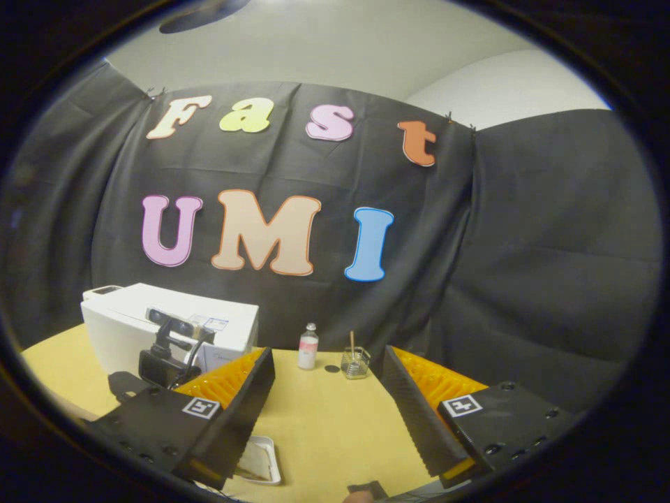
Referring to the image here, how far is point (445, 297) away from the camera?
87.1 cm

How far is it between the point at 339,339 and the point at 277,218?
0.60 meters

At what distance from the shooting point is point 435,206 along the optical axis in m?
0.88

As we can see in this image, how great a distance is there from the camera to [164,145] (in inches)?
27.15

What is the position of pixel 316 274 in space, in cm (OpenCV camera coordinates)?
(-6.8, 9.8, 81.8)

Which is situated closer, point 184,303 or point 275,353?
point 184,303

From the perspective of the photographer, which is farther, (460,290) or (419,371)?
(460,290)

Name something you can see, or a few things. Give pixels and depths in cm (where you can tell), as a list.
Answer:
- white food tray [259,460]
- pink label [307,347]: 67.1 cm
- table [329,426]
- stick [352,341]
- microwave oven [127,325]

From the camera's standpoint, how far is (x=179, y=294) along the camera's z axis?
1.818ft

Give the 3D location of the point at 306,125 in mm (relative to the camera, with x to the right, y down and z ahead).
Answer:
(-118, -619, 816)

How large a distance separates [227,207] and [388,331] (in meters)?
0.86

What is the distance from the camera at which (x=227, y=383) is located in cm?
8.8

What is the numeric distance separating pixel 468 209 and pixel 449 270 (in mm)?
331

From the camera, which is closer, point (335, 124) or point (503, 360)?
point (503, 360)

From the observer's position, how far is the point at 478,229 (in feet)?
2.60

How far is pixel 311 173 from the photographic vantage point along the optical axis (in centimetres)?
81.7

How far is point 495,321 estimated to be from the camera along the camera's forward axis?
23.43 inches
